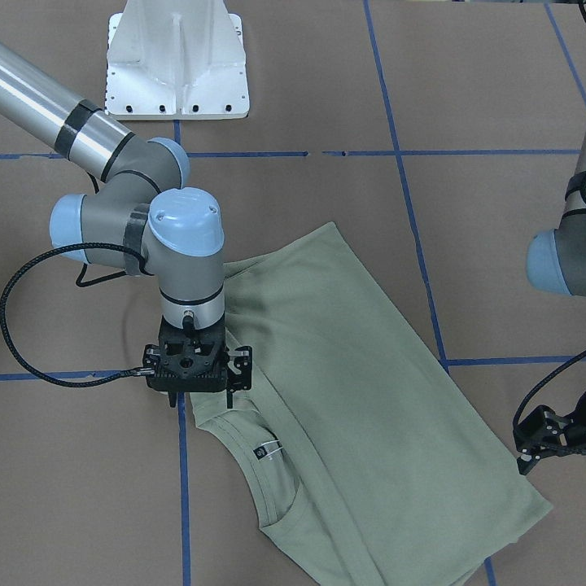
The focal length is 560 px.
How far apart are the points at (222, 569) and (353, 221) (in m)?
0.580
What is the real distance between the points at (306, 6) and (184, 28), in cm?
38.7
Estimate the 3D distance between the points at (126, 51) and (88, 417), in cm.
66.5
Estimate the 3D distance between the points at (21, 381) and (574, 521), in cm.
79.8
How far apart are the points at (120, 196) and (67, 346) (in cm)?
30.1
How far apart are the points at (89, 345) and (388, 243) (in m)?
0.516
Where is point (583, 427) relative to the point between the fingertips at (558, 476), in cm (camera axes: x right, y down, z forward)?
-2.0, -7.6, -7.6
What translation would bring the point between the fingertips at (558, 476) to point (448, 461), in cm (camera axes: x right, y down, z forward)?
-9.2, 1.2, 10.1
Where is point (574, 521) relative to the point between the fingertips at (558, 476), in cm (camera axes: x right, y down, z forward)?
7.8, 9.1, 9.4
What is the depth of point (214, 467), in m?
0.779
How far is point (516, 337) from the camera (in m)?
0.882
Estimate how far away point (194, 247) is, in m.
0.573
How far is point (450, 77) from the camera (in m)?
1.115
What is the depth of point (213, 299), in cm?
63.2
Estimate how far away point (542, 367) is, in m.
0.860
